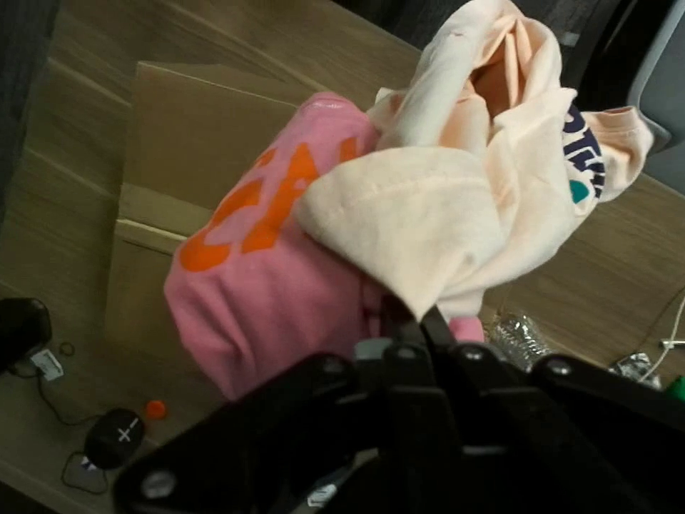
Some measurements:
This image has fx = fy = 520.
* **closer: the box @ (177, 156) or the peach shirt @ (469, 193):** The peach shirt
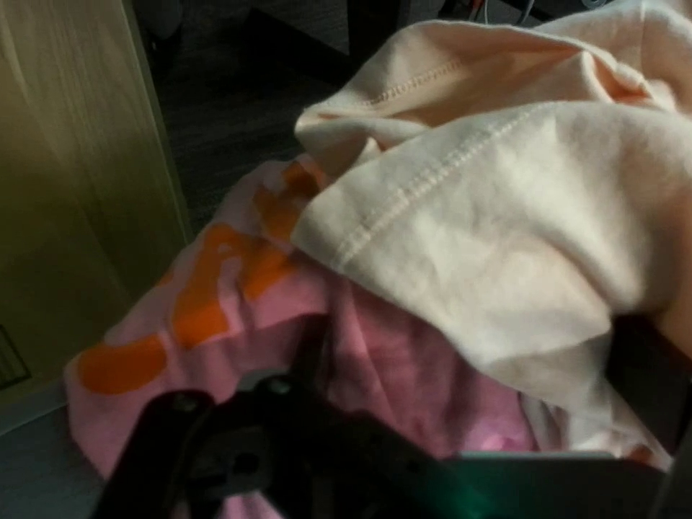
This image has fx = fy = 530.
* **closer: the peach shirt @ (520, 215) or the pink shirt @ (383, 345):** The peach shirt
